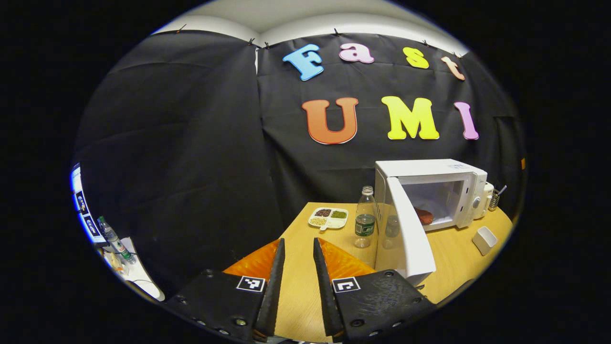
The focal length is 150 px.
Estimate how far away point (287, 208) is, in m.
0.890
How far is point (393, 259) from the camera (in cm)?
13.9
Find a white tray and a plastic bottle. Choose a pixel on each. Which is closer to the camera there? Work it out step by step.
White tray: pixel (334, 222), depth ~ 53.2 cm
Plastic bottle: pixel (365, 210), depth ~ 36.1 cm
Comparison: 36.1 < 53.2
Answer: plastic bottle
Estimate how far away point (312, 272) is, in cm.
31.0
